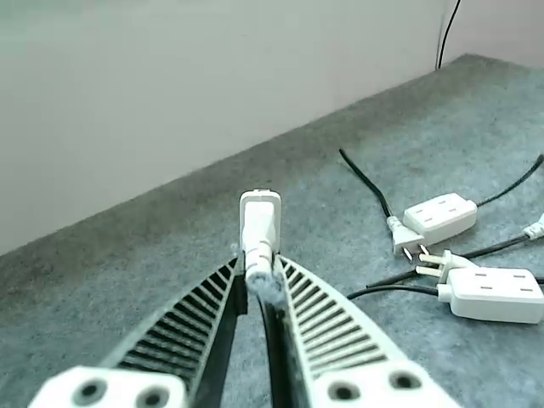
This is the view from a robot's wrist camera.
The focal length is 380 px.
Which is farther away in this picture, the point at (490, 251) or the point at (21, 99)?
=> point at (21, 99)
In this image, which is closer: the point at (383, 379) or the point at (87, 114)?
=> point at (383, 379)
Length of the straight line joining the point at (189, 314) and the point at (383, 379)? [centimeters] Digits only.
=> 4.8
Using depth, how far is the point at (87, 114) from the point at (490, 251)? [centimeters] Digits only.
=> 37.5
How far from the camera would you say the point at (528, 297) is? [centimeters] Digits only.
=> 22.5
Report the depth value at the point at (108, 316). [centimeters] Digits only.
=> 29.8
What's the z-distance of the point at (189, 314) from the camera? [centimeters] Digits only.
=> 9.6
